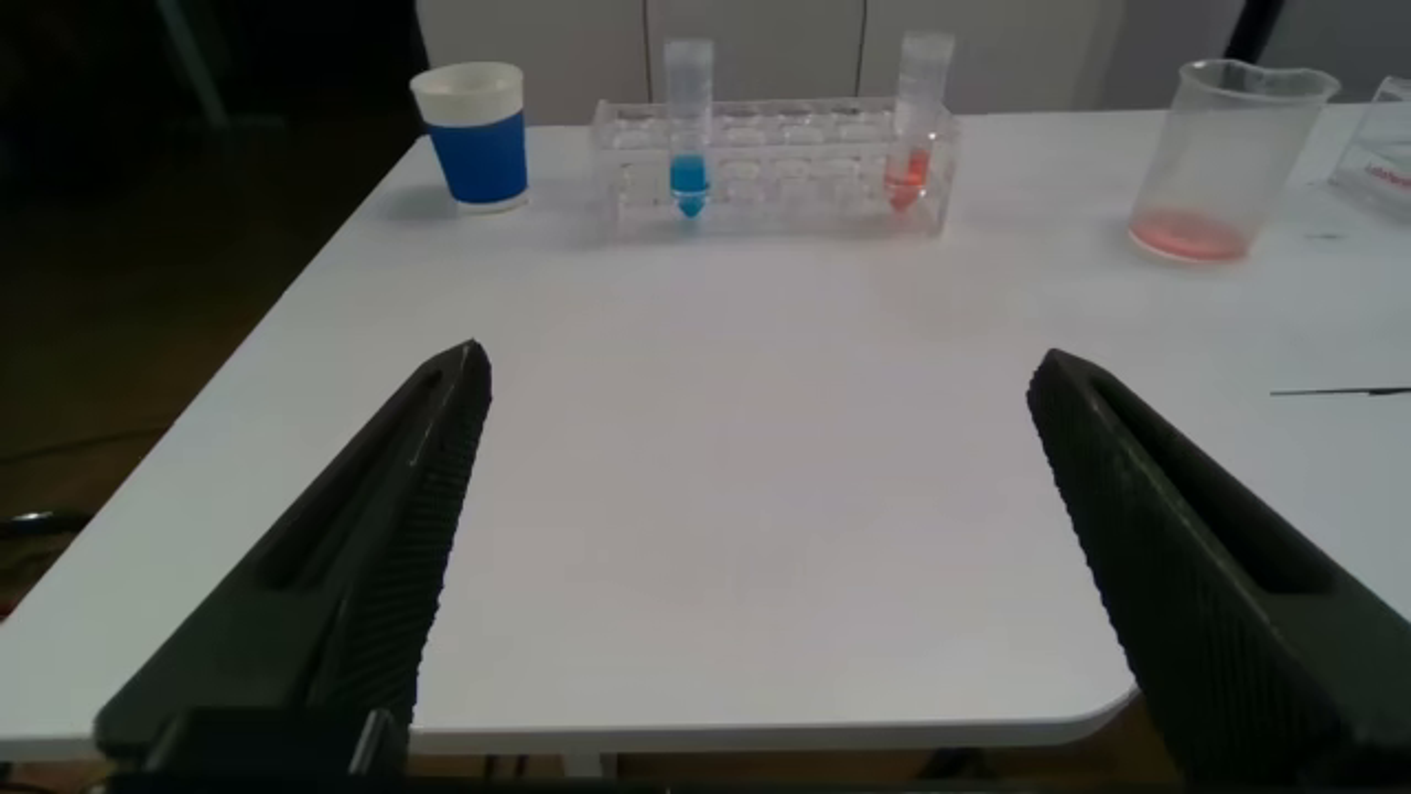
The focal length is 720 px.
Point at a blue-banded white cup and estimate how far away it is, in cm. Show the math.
Position in the image: (468, 91)
Edge pixels: (465, 65), (472, 210)
Apparent span = √((472 - 465)² + (210 - 65)²) = 145 px
Physical span ≈ 10.5 cm
Distance from the camera = focal length · physical span / apparent span = 720 · 10.5 / 145 = 52.1 cm
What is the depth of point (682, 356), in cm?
39.2
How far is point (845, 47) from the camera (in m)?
1.300
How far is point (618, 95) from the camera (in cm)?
134.1
